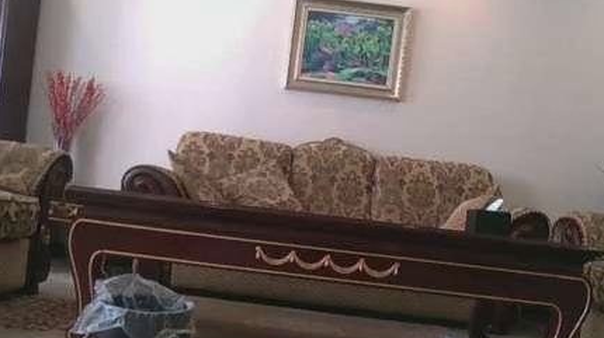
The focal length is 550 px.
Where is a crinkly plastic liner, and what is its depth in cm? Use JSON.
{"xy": [115, 302], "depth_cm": 129.1}
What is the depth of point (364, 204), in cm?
351.3
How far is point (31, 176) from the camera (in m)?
2.35
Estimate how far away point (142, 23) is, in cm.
386.7
